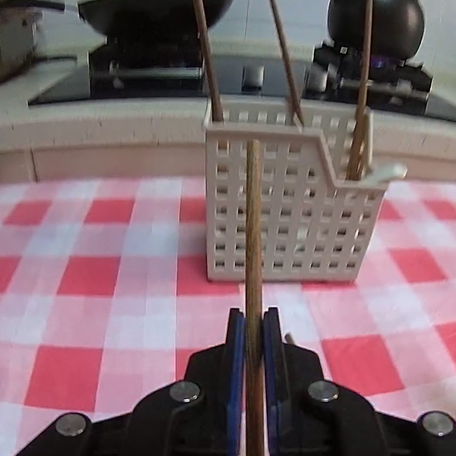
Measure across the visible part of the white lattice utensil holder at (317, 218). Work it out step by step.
Physical size: about 14.0 cm
Edges: (206, 189), (386, 188)
Size in pixels = sqrt((386 - 206)^2 + (189 - 188)^2) = 180 px
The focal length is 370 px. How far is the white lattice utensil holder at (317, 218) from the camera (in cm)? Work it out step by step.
Depth = focal length * physical size / size in pixels = 370 * 14.0 / 180 = 28.8 cm
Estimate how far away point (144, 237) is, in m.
0.378
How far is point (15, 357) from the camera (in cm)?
23.3
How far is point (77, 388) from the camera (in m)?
0.223
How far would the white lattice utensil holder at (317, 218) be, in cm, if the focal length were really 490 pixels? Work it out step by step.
Depth = focal length * physical size / size in pixels = 490 * 14.0 / 180 = 38.1 cm
